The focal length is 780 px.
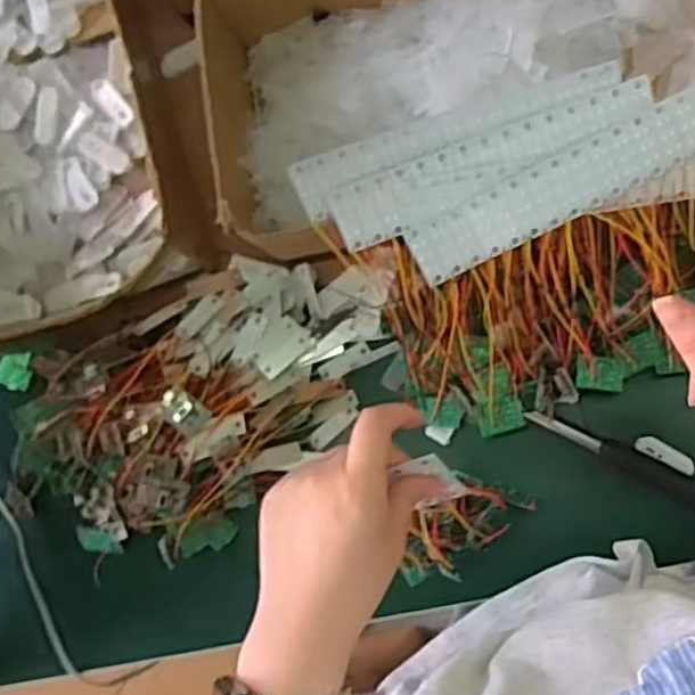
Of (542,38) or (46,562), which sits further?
(46,562)

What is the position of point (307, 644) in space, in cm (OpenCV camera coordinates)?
(-1.7, 13.9, 36.2)

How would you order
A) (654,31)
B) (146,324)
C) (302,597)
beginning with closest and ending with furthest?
(302,597) < (654,31) < (146,324)

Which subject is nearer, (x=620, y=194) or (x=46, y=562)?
(x=620, y=194)

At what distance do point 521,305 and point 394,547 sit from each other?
0.268 m

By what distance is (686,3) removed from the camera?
0.602 meters

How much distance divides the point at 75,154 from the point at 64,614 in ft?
1.285

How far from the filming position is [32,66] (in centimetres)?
76.2

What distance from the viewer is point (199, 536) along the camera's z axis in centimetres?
67.7

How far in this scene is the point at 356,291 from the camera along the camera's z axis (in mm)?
672

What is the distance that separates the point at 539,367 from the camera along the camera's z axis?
1.969 ft

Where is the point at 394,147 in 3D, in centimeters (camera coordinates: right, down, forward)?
(3.8, -13.8, 56.7)

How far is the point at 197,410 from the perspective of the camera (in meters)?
0.651

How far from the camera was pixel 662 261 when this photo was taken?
1.824 ft

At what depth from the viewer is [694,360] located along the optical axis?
0.298 meters

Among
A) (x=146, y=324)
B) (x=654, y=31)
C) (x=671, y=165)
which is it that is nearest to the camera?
(x=671, y=165)

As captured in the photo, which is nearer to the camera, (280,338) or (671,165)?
(671,165)

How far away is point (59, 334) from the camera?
74.5cm

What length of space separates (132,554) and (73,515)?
0.064 meters

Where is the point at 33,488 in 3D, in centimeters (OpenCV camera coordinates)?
(-25.9, 12.4, 71.8)

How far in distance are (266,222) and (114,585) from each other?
13.09 inches

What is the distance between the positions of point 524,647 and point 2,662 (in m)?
0.579

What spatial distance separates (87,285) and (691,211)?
50.4cm
